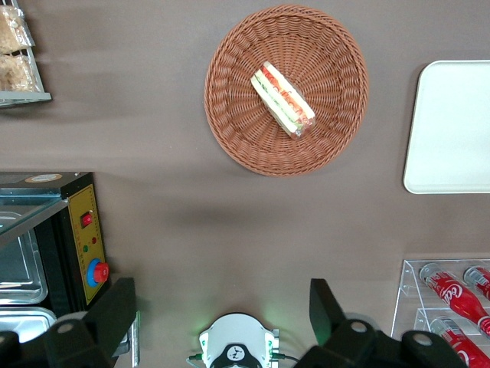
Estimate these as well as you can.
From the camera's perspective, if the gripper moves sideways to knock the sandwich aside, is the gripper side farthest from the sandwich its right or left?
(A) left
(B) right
(A)
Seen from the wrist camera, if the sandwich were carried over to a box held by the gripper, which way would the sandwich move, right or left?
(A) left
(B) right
(A)
